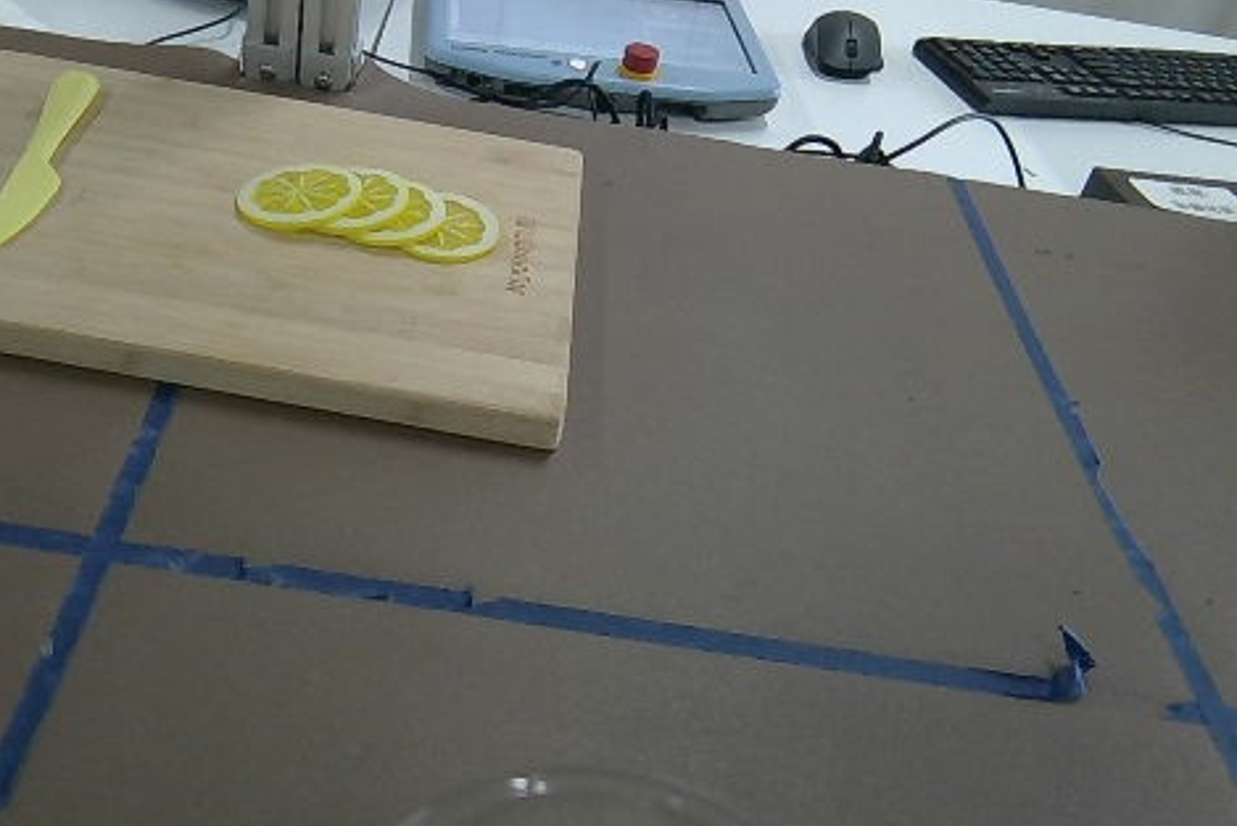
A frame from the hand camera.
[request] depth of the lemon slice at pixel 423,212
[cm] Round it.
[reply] 58 cm
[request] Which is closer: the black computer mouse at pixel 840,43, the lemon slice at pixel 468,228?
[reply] the lemon slice
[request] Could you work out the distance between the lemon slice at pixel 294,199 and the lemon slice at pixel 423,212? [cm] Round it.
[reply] 6 cm
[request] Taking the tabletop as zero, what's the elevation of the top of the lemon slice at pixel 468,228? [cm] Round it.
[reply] 2 cm
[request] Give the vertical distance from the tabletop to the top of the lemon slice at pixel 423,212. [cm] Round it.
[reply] 3 cm
